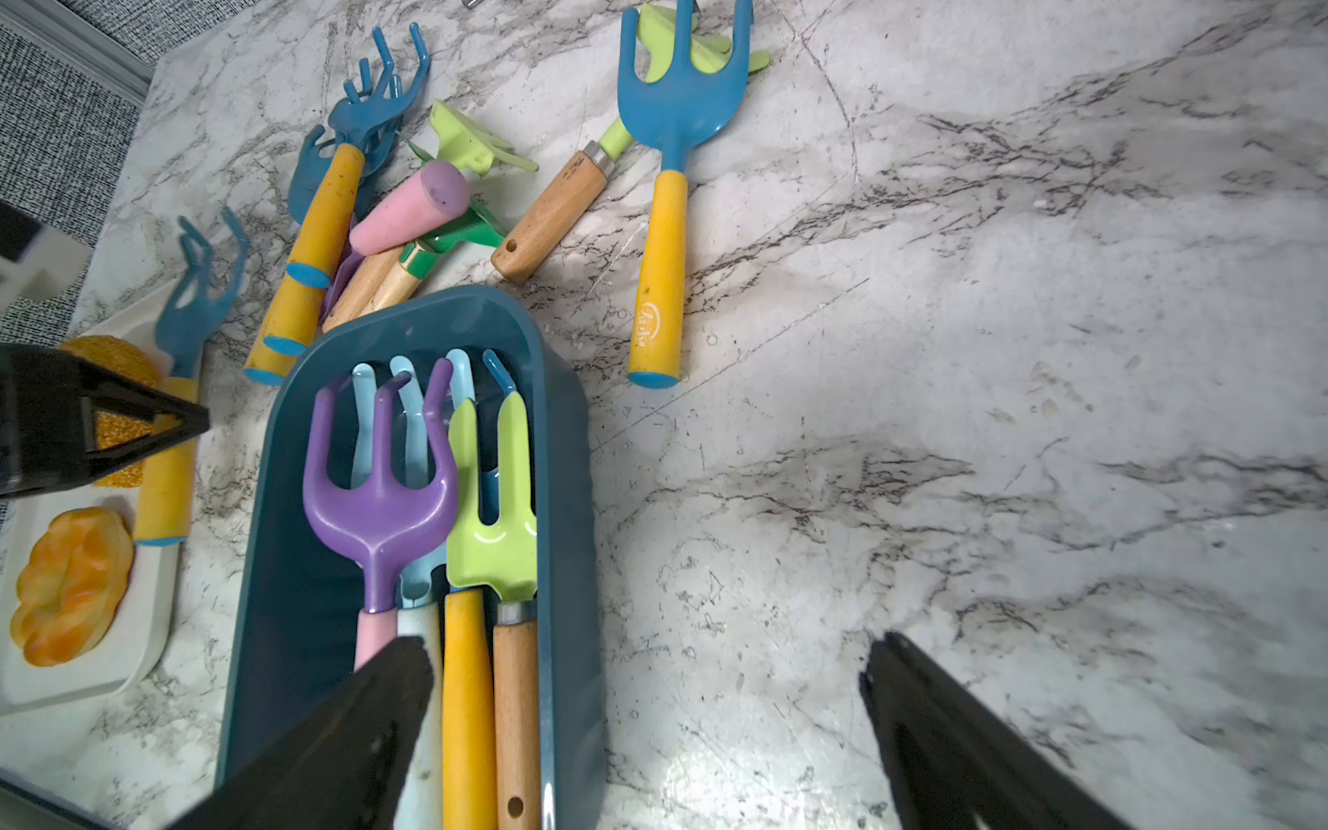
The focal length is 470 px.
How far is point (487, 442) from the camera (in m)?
0.253
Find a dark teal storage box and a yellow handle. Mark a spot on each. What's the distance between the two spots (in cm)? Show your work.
Dark teal storage box: at (301, 595), depth ≈ 23.5 cm
Yellow handle: at (657, 330), depth ≈ 22.0 cm
Gap across the image ≈ 21.7 cm
Depth gap = 23.5 - 22.0 = 1.5 cm
Distance = √(gap across the image² + depth gap²) = √(21.7² + 1.5²) = 21.8 cm
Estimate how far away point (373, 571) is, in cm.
21.6
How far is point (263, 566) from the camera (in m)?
0.223
